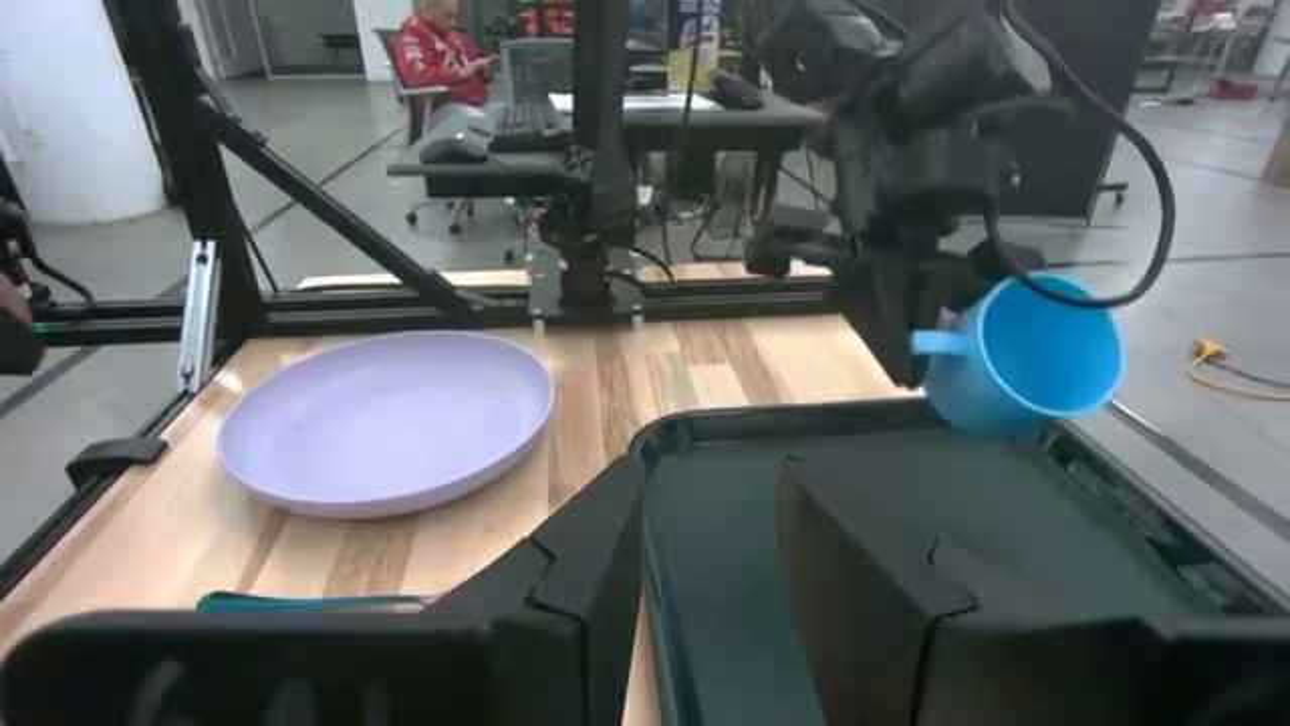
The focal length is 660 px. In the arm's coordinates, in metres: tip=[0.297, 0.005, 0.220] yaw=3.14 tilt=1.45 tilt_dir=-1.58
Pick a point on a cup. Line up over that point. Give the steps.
Cup: at (1028, 359)
Spot straight below the gripper: below the picture
Gap right in the picture ~ 0.229 m
Gap up in the picture ~ 0.268 m
Picture right, in the arm's axes = (cos(yaw), sin(yaw)) = (cos(3.14), sin(3.14)) = (-1.000, 0.002)
Picture up, in the arm's axes = (-sin(yaw), cos(yaw)) = (-0.002, -1.000)
Move = gap right * picture right + gap up * picture up = 0.229 * (-1.000, 0.002) + 0.268 * (-0.002, -1.000) = (-0.230, -0.268) m
Goal = tip + move = (0.297, 0.005) + (-0.230, -0.268) = (0.067, -0.263) m
Length of the move = sqrt((-0.230)**2 + (-0.268)**2) = 0.353 m
Lined up already (within 0.02 m)? 0.353 >= 0.02, so no
